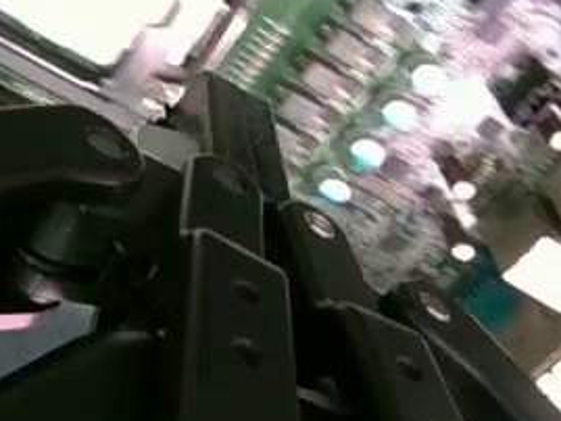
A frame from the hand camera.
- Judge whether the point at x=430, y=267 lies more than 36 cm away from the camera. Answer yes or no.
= no
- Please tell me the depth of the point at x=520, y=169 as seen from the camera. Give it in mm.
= 252
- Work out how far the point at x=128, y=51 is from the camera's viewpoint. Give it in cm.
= 21.2
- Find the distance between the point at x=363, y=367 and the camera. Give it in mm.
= 97
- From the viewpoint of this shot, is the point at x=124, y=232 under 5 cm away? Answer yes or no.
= no
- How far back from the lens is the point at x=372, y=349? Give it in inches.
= 3.9
